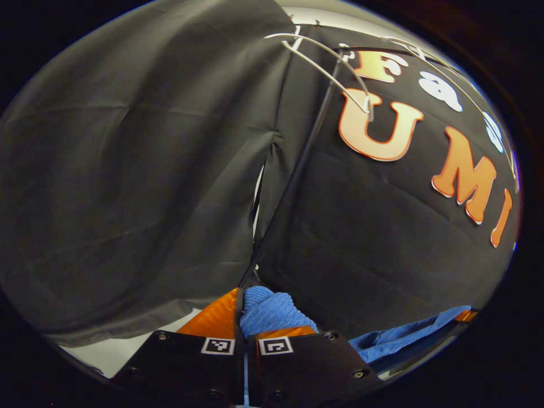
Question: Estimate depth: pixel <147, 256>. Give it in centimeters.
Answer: 45.5cm

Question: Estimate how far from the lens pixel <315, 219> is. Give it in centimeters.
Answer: 73.1cm

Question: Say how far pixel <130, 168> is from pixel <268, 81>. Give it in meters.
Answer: 0.631m

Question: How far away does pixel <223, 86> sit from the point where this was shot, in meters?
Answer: 0.422m

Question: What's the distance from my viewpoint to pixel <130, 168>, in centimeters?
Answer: 30.1cm

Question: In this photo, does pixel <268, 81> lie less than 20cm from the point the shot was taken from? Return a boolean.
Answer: False

